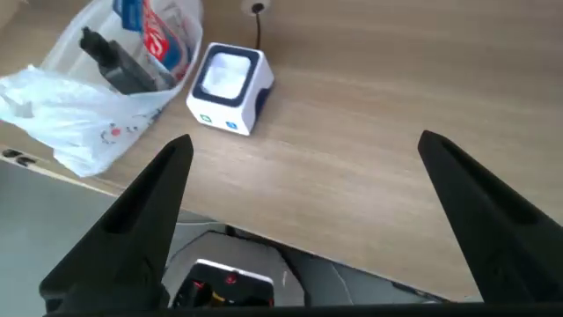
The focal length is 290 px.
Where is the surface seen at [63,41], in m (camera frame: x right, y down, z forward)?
(-0.359, -0.189, 0.467)

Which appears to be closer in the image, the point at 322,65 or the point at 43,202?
the point at 322,65

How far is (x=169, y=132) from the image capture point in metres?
0.462

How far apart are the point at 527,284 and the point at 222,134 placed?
414 mm

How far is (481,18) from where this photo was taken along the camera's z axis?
0.460 meters

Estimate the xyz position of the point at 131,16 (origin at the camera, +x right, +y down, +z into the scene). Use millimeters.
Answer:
(-217, -204, 412)

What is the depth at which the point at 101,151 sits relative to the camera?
0.444m

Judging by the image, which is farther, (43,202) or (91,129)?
(43,202)

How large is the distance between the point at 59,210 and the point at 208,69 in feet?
4.258

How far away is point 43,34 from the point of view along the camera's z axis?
1.953ft

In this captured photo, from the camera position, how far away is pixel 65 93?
0.382 metres

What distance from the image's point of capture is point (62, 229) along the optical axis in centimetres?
124.6

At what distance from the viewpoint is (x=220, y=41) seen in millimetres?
521

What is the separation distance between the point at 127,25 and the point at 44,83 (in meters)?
0.134

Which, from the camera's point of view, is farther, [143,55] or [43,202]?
[43,202]

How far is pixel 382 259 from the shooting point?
0.352m

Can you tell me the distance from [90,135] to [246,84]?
9.64 inches

